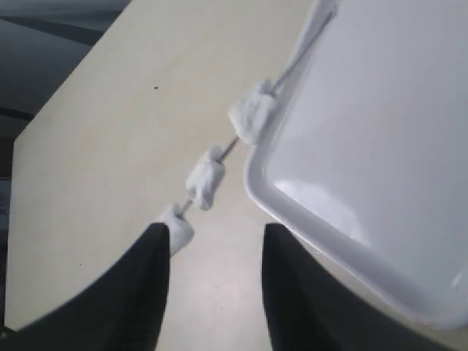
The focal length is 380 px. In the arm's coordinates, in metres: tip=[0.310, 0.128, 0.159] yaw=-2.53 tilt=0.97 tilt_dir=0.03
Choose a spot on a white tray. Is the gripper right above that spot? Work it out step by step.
White tray: at (358, 165)
Going straight down, the gripper lands at: (434, 226)
Gap right in the picture ~ -0.048 m
Gap up in the picture ~ 0.038 m
Picture right, in the arm's axes = (cos(yaw), sin(yaw)) = (cos(-2.53), sin(-2.53)) = (-0.819, -0.574)
Picture up, in the arm's axes = (-sin(yaw), cos(yaw)) = (0.574, -0.819)
Move = gap right * picture right + gap up * picture up = -0.048 * (-0.819, -0.574) + 0.038 * (0.574, -0.819) = (0.061, -0.004) m
Goal = tip + move = (0.310, 0.128) + (0.061, -0.004) = (0.371, 0.124) m
Distance to move = sqrt(0.061**2 + (-0.004)**2) = 0.061 m
Lined up (within 0.02 m)? 0.061 >= 0.02, so no
